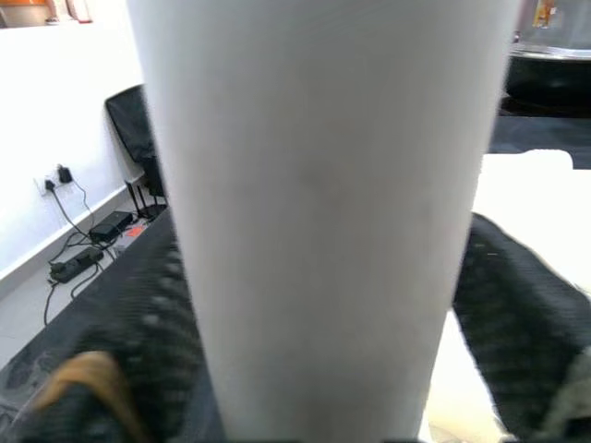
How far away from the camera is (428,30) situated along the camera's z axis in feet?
0.151

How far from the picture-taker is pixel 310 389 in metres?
0.057

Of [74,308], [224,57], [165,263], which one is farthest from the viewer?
[74,308]

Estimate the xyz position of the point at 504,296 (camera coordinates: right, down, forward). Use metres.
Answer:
(0.036, 0.013, 0.065)

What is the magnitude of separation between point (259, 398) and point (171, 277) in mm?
27

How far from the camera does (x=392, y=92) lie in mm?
43

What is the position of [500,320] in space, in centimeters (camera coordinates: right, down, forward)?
(3.5, 1.8, 6.5)

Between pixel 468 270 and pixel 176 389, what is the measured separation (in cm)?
5.9

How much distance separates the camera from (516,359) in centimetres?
6.2

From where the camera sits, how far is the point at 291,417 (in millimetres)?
61

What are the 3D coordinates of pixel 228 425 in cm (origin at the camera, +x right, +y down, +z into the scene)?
(-1.3, 3.9, 7.1)

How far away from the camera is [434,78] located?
0.158 feet

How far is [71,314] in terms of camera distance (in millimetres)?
291

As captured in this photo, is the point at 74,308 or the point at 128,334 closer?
the point at 128,334

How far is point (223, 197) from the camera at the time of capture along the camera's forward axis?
0.049 m

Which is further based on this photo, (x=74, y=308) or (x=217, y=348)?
(x=74, y=308)

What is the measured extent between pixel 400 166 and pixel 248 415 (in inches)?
1.94

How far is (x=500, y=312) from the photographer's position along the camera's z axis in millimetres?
65

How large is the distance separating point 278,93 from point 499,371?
6.0cm

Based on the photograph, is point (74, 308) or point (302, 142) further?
point (74, 308)

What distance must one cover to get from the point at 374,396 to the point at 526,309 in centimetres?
2.8

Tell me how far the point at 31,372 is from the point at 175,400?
0.260 m

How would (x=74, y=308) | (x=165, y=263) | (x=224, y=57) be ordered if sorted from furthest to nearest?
(x=74, y=308) → (x=165, y=263) → (x=224, y=57)
